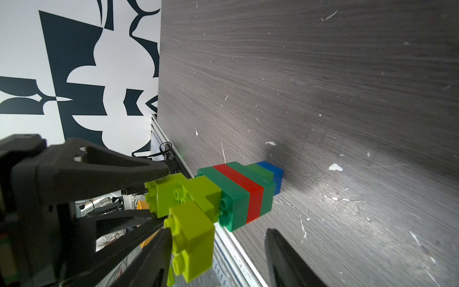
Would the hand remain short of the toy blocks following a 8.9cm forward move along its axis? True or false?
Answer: False
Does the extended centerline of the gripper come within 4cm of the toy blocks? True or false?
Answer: True
